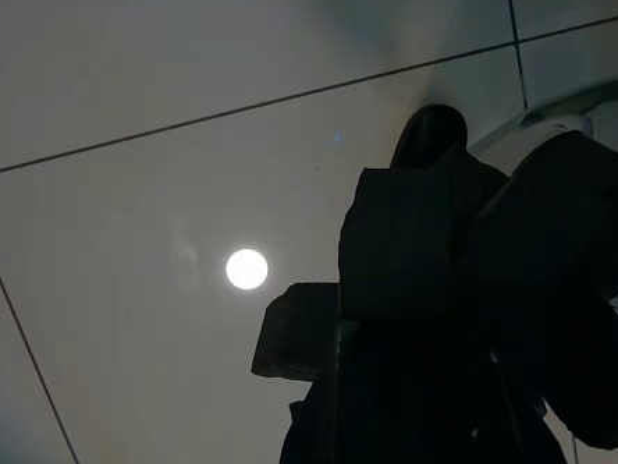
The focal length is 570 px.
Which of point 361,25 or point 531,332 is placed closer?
point 531,332

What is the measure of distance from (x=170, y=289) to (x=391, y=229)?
583 millimetres

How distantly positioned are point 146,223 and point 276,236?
0.464ft

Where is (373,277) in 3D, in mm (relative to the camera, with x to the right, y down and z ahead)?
(11, 8, 95)

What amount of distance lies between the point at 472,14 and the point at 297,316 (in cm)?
55.2

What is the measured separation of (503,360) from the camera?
81mm

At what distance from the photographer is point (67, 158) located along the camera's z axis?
61.9cm

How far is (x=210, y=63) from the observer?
0.600 metres

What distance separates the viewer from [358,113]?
23.94 inches

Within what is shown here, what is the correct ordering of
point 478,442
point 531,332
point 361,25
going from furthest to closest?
point 361,25
point 531,332
point 478,442

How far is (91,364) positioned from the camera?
0.669 m

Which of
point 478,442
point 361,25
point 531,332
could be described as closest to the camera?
point 478,442

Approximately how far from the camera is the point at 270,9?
588 millimetres

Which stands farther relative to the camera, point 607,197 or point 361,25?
point 361,25

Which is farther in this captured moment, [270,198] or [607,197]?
[270,198]

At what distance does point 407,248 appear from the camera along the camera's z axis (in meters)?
0.095

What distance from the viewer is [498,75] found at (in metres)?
0.600

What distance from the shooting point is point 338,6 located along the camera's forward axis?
1.923 feet

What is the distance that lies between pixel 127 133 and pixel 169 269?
153mm

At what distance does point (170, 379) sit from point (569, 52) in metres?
0.582

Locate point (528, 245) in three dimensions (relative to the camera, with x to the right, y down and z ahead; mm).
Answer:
(41, 3, 102)

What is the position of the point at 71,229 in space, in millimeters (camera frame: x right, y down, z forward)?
(-257, -2, 635)

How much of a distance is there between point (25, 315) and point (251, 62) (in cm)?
37.7
